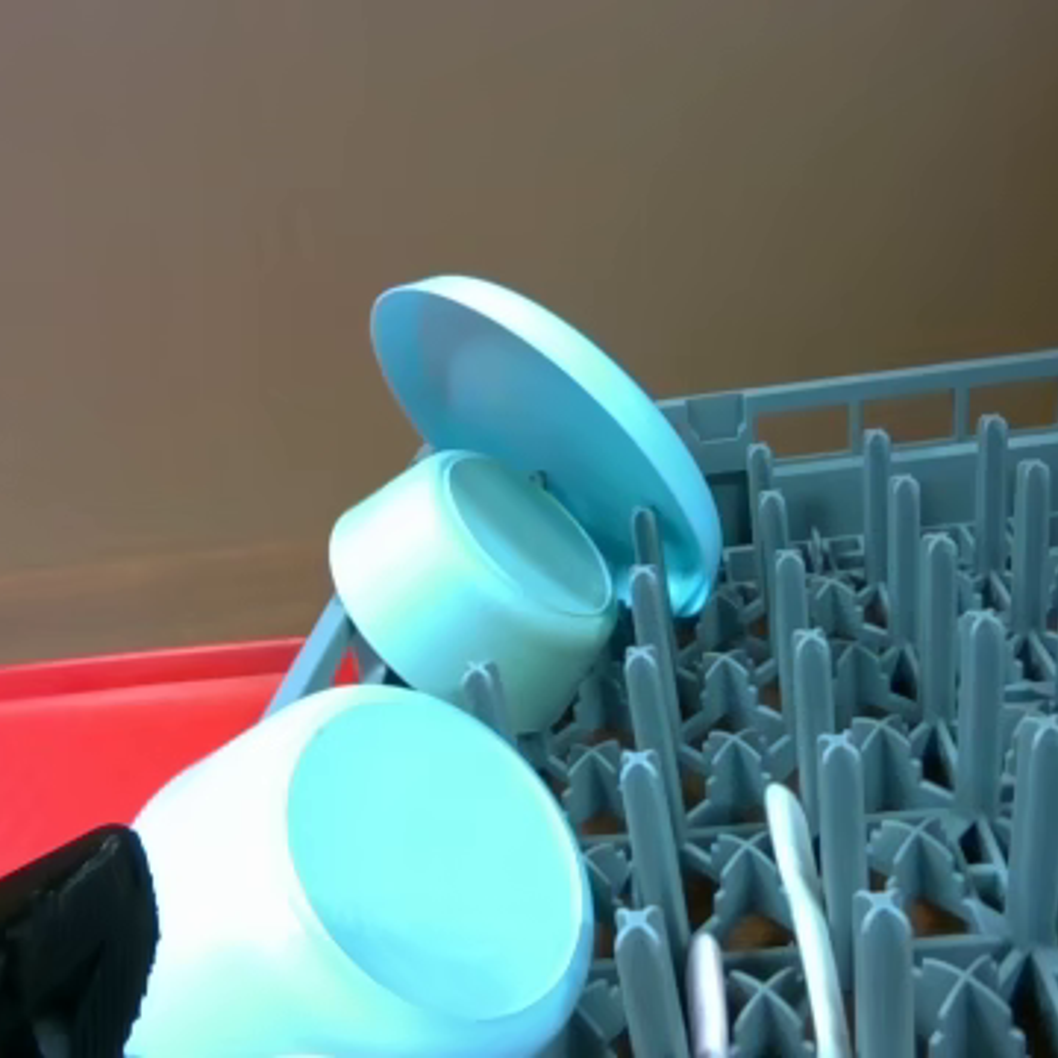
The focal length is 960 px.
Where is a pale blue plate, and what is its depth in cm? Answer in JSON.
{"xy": [530, 383], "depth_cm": 36.1}
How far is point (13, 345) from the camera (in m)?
0.603
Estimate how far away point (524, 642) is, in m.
0.336
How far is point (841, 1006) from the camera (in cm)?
24.9
